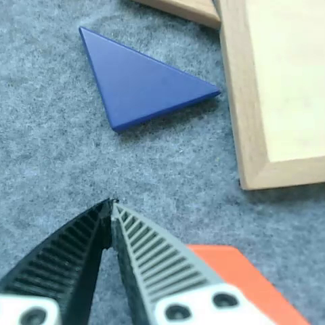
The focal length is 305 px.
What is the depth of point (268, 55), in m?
0.122
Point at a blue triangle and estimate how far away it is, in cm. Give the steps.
Position in the image: (143, 84)
Opposite edges: (118, 131), (150, 57)
Size in pixels = √((150 - 118)² + (131 - 57)²) = 81 px
Actual size ≈ 3.3 cm
Depth = focal length · actual size / size in pixels = 305 · 3.3 / 81 = 12.4 cm
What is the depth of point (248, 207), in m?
0.126
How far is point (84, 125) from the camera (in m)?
0.136
